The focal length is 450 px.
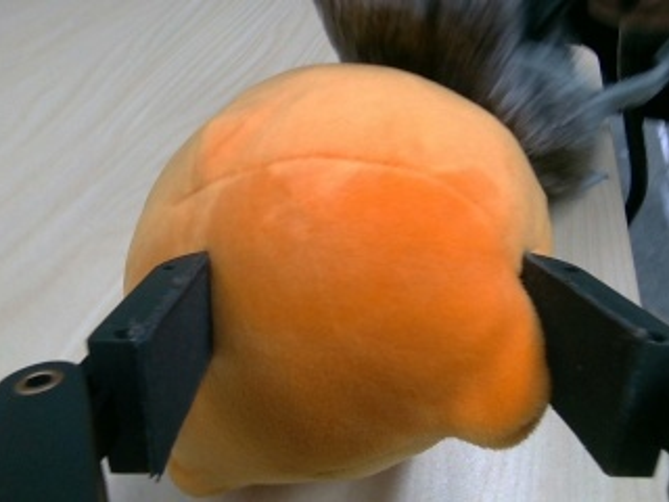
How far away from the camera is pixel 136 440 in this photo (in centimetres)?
6.5

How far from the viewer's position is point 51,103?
11.61 inches

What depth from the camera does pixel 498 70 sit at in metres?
0.133

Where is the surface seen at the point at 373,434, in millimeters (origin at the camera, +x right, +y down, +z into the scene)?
(7, 33, 81)

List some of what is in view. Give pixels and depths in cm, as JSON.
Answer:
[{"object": "round orange plush toy", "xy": [360, 189], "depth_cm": 8.0}, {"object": "cloth", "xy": [473, 51], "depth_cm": 12.9}]

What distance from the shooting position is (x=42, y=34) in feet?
1.187

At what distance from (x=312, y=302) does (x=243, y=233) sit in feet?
0.061

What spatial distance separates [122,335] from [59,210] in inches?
8.08

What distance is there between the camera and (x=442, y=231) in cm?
7.9

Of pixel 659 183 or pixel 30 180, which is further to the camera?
pixel 659 183

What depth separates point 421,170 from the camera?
0.270 feet

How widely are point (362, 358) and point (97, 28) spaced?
1.368 feet

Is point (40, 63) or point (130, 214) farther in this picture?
point (40, 63)

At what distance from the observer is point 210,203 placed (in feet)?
0.290

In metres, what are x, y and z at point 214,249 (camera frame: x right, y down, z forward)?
(-0.023, 0.000, 0.087)

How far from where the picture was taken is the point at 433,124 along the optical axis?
3.46 inches

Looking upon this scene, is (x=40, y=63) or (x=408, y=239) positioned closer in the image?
(x=408, y=239)
